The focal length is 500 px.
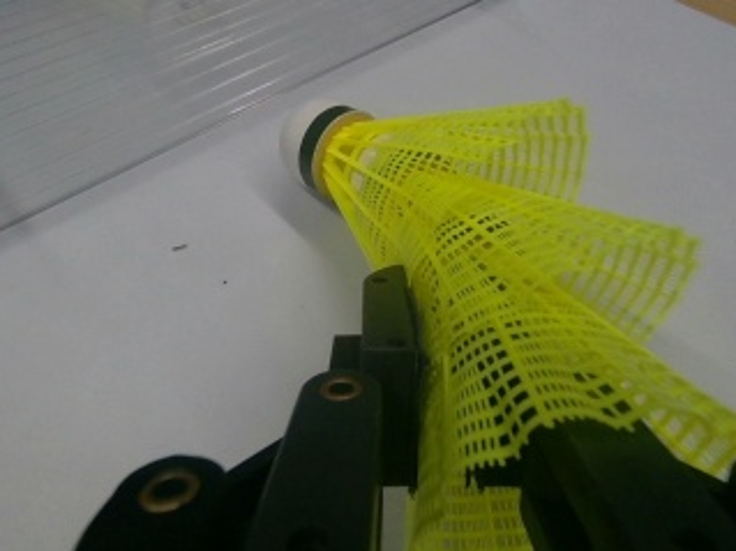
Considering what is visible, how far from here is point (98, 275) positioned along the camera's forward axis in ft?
0.47

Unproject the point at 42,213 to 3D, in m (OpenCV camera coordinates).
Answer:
(-0.099, -0.019, 0.156)

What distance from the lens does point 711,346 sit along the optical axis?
129 mm

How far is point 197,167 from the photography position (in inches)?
6.57

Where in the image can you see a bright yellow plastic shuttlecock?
(499, 289)

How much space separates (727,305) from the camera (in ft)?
0.45

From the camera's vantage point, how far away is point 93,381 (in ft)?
0.41

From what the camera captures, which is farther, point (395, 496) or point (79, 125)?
point (79, 125)

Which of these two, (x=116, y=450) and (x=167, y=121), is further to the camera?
(x=167, y=121)

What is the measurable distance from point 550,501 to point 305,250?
0.338 ft

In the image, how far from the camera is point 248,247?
148 millimetres

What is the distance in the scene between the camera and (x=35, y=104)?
184 mm

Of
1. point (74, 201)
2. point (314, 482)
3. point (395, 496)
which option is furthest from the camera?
point (74, 201)

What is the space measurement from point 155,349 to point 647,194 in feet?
0.51

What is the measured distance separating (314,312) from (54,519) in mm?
73

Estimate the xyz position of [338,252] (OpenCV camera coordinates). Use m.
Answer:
(-0.009, -0.007, 0.147)

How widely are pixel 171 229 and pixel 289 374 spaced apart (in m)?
0.06

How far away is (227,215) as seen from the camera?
0.15 metres
